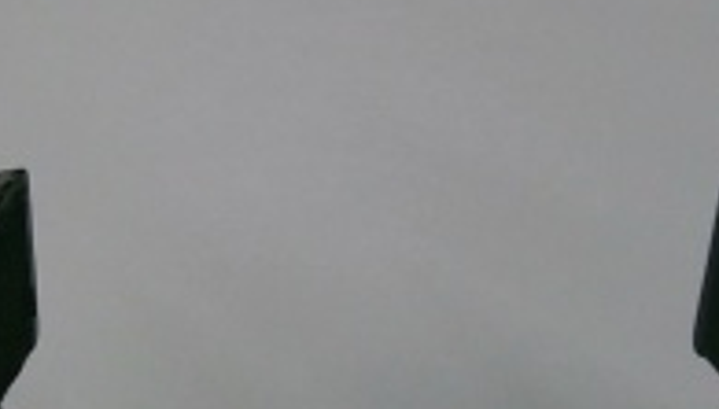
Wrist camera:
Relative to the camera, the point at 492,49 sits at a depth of 31.1 cm.
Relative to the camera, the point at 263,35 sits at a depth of 32.0 cm.
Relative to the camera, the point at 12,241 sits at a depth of 8.5 cm.
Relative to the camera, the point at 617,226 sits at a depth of 24.9 cm.
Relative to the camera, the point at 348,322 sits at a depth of 22.6 cm.
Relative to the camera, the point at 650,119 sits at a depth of 28.2 cm.
